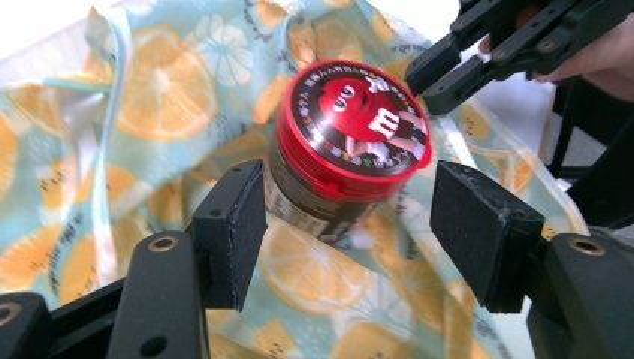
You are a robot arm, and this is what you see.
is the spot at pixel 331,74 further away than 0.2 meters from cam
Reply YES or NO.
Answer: NO
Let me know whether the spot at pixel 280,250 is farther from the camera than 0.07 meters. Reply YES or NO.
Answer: YES
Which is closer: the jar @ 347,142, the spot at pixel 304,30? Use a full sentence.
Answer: When the jar @ 347,142 and the spot at pixel 304,30 are compared by distance to the camera, the closer is the jar @ 347,142.
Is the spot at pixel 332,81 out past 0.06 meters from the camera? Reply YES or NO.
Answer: YES
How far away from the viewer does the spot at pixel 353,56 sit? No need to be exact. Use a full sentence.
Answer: The distance from the camera to the spot at pixel 353,56 is 0.24 meters.
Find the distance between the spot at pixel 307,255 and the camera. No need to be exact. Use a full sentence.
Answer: Looking through the camera, the spot at pixel 307,255 is about 0.14 meters away.
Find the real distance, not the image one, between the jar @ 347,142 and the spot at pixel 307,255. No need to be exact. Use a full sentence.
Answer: distance from the jar @ 347,142 to the spot at pixel 307,255 is roughly 0.05 meters
